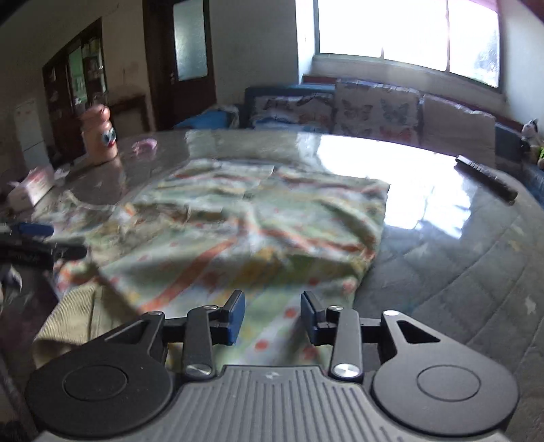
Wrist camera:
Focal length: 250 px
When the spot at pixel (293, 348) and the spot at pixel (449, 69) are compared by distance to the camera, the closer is the spot at pixel (293, 348).
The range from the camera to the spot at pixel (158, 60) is 84.6 inches.
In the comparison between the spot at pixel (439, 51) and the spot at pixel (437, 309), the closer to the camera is the spot at pixel (437, 309).
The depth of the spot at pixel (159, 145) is 23.1 inches.
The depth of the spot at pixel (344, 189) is 12.9 inches.
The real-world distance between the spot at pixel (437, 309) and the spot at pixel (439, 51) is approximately 114.2 inches.
